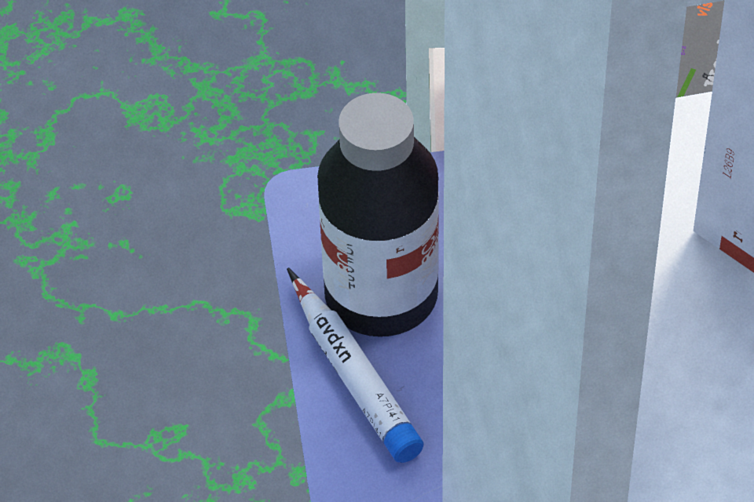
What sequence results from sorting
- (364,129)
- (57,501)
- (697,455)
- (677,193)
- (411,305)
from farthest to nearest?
1. (57,501)
2. (411,305)
3. (364,129)
4. (677,193)
5. (697,455)

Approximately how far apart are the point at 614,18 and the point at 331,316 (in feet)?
1.761

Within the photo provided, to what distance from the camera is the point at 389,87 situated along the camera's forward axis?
6.736 ft

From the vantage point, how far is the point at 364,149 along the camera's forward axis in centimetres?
97.3

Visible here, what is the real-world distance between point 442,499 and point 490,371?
0.649 feet

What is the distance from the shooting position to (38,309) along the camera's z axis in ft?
6.302

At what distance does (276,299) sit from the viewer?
1.922 meters

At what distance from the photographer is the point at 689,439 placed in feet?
2.364

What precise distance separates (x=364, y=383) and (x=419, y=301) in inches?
1.81

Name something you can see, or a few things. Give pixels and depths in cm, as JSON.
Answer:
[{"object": "bottle", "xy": [378, 220], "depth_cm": 99.4}]

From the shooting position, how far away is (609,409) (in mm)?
644

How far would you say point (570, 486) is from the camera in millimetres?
673

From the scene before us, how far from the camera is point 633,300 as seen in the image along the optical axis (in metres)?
0.607

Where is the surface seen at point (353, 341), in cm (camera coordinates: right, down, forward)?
(-1.0, 3.9, 104.1)

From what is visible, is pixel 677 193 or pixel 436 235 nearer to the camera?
pixel 677 193

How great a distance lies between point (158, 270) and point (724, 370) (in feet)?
4.063

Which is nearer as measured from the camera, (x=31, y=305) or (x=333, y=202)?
(x=333, y=202)

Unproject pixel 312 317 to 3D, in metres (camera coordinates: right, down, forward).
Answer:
(-0.027, 0.028, 1.051)
